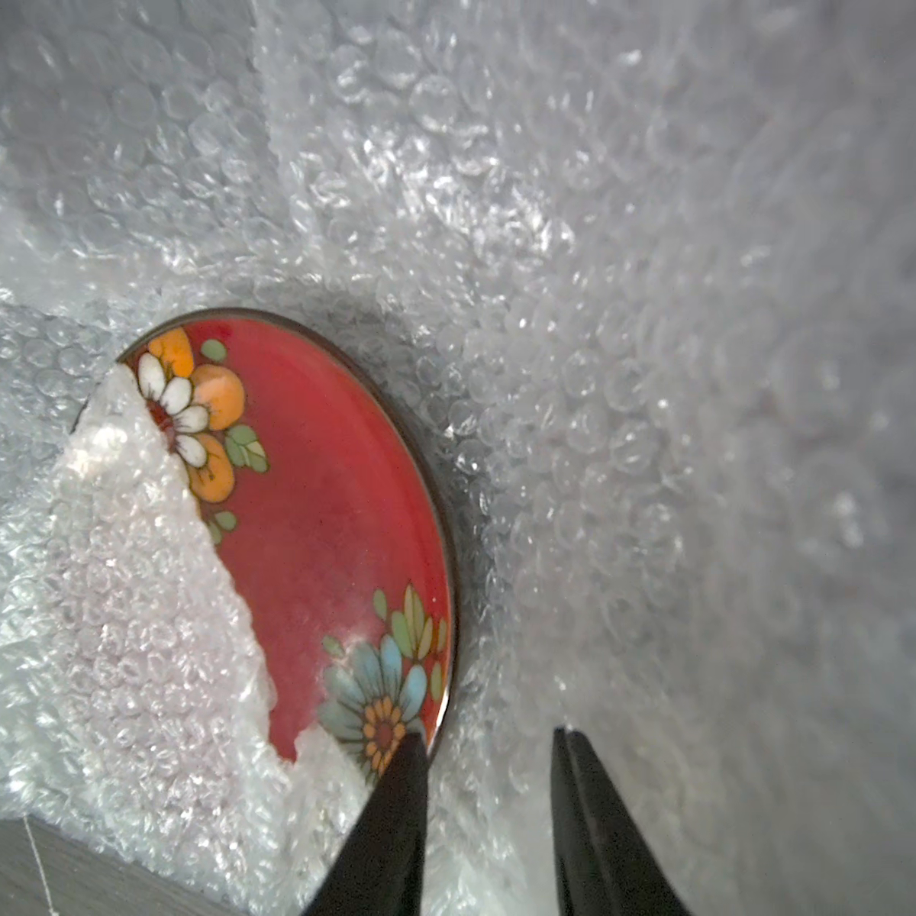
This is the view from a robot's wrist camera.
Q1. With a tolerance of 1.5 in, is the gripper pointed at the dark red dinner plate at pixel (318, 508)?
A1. no

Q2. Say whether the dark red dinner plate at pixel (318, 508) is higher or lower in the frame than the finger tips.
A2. higher

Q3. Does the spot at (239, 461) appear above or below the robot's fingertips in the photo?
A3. above

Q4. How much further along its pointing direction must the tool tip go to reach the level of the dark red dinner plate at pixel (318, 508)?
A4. 2.6 in

